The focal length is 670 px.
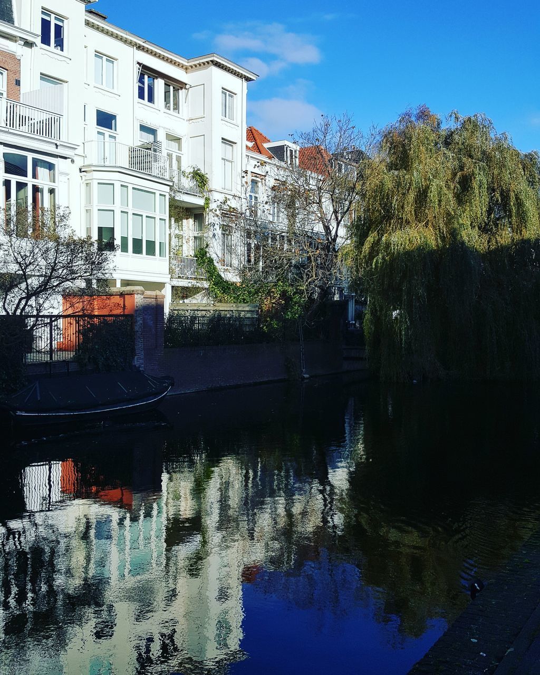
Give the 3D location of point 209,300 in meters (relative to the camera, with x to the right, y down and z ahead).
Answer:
(-2.88, -1.76, 31.62)

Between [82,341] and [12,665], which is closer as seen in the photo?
[12,665]

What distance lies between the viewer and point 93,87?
1137 inches

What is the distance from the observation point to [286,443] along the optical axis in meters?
13.4

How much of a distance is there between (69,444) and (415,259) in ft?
49.2

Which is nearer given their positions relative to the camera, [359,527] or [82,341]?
[359,527]

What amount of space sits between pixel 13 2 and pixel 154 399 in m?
16.6

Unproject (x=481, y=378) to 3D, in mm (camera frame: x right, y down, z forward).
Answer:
(8097, 1563, 25594)

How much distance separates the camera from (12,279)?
54.7ft

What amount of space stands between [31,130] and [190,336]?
909 centimetres

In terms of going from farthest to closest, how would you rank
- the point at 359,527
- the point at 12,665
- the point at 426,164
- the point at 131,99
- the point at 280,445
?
1. the point at 131,99
2. the point at 426,164
3. the point at 280,445
4. the point at 359,527
5. the point at 12,665

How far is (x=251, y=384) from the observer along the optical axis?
2686 cm

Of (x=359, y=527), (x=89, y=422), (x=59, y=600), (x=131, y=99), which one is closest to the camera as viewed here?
(x=59, y=600)

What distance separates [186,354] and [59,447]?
34.3ft

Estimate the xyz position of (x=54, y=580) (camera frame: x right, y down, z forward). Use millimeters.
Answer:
(-1926, 2171, 5984)

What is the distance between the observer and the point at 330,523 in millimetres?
7730

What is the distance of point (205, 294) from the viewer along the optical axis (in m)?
31.7

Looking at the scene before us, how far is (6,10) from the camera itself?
2378 cm

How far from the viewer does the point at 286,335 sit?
29422 mm

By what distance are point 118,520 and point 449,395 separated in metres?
16.3

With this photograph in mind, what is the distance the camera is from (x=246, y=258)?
1264 inches

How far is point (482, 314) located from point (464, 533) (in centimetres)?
1857

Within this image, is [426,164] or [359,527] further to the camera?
[426,164]
